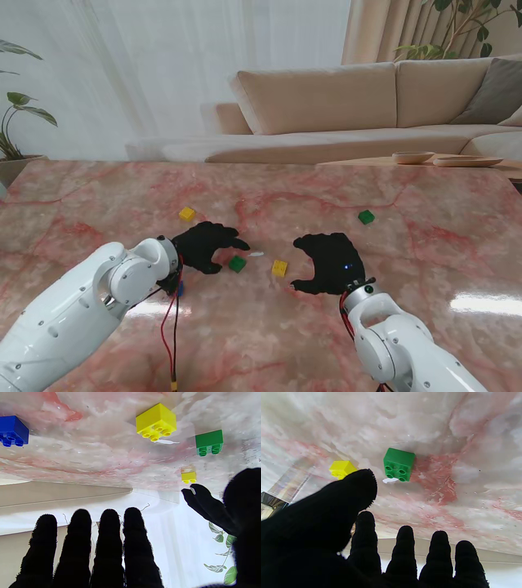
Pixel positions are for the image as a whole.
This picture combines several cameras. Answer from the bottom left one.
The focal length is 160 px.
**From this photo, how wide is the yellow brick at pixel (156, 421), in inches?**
Probably around 1.7 inches.

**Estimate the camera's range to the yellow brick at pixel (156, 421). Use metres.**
I'd estimate 0.167 metres.

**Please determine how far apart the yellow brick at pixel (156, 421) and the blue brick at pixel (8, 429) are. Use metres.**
Around 0.160 metres.

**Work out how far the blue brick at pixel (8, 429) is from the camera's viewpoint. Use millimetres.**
Estimated at 181 millimetres.

